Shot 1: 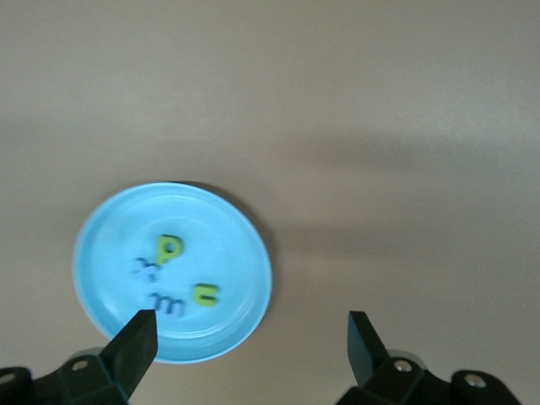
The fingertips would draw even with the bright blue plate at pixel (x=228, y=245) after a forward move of 7.2 in.
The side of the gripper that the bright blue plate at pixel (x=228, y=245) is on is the left.
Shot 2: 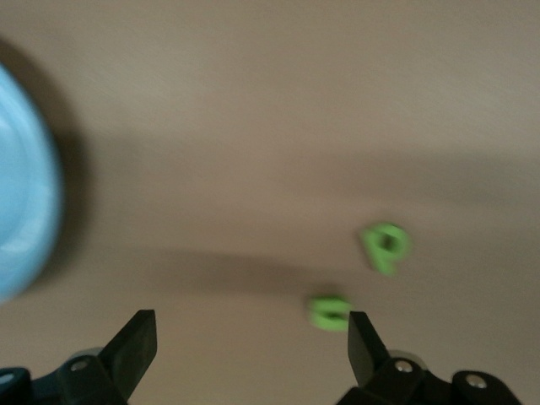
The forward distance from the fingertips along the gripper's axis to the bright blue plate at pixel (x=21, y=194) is 2.6 in.
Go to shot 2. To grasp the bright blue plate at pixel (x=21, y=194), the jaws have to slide left.
